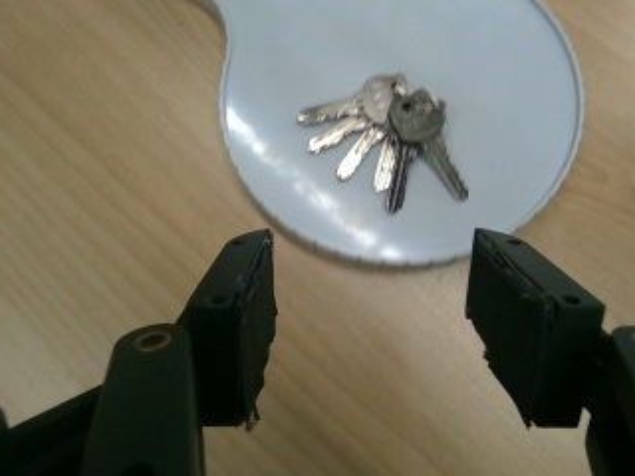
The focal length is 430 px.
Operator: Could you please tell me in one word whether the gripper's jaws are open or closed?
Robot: Open
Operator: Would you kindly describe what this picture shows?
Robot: A bunch of metal keys lies fanned out on a pale, rounded tray-like object, with a black two-jawed gripper in the foreground.
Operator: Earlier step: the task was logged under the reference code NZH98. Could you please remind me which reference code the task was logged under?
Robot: The task was logged under the reference code NZH98.
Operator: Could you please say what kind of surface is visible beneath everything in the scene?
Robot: It is a light brown surface with a wood-grain look.
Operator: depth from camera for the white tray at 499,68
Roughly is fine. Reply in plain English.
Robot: It's roughly 8in from the lens.
